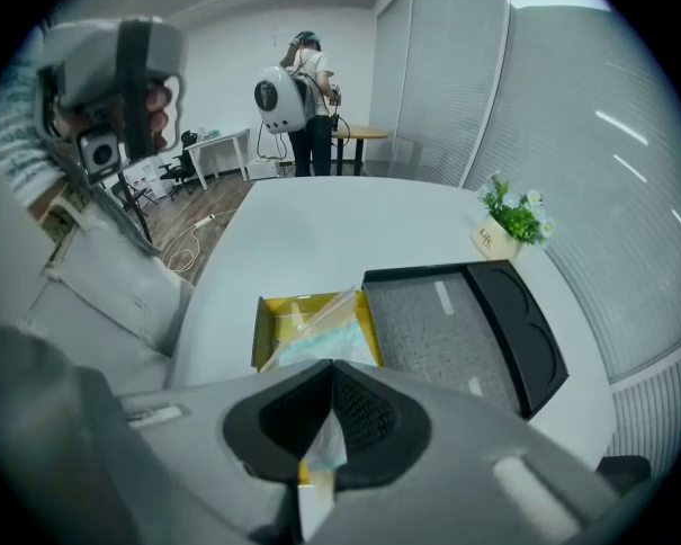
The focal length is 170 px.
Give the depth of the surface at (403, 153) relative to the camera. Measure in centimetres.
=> 142.3cm.
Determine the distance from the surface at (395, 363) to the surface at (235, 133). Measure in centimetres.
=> It comes to 299.9cm.
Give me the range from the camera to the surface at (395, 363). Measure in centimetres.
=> Maybe 14.2cm.
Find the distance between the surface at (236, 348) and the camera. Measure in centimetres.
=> About 19.7cm from the camera.
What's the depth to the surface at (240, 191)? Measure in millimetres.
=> That's 2060mm.
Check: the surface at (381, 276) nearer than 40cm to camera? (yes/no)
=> yes
